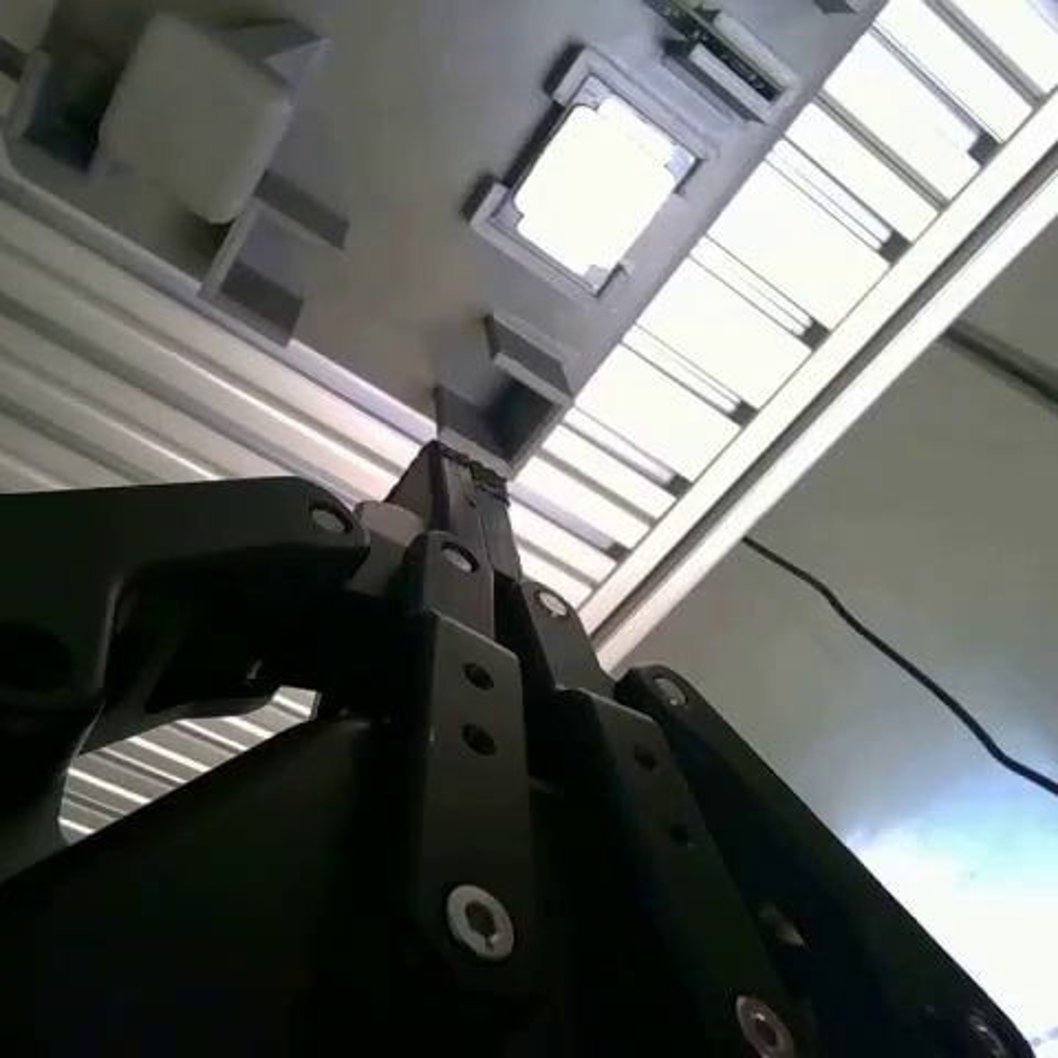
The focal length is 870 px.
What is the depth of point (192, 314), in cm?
32.8
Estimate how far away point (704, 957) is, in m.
0.07
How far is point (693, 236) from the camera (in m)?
0.31
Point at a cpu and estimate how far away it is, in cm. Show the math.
Location: (600, 181)
Edge pixels: (545, 148), (647, 225)
Span in pixels = √((647 - 545)² + (225 - 148)²) = 128 px
True span ≈ 4.3 cm
Distance = focal length × true span / span in pixels = 870 × 4.3 / 128 = 29.2 cm
